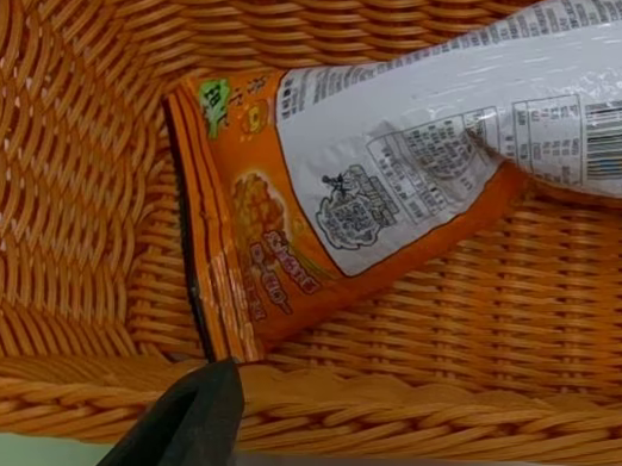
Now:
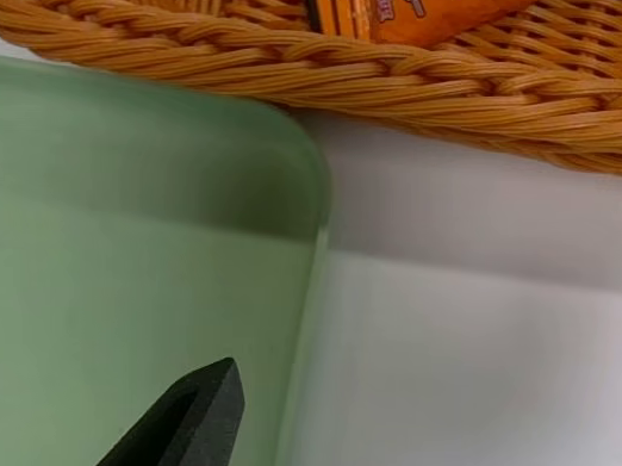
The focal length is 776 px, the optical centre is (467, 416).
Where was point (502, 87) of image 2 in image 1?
[329, 420]
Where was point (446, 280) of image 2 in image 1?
out of view
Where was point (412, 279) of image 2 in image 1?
out of view
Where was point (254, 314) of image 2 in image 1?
out of view
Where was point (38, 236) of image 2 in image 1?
out of view
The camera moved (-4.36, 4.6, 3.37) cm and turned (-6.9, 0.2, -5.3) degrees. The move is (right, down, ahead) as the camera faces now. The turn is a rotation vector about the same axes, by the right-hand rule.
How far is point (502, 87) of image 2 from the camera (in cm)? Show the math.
In image 1: (329, 420)
Lens distortion: small
Without the rotation = (329, 420) rotated by (6.9, -0.2, 5.3) degrees = (330, 313)
Shift in y = 313 - 87 = 226 px
Pixels from centre = 313 - 416 = -103 px
Depth = (focal length * move down - pixels from centre * move ahead) / shift = (776 * 4.6 - (-103) * 3.37) / 226 = (3569.6 - (-347.11)) / 226 = 3916.71 / 226 = 17.3 cm
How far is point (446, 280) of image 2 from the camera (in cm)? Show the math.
In image 1: out of view, so can't triangulate
Depth by eye: about 25.9 cm
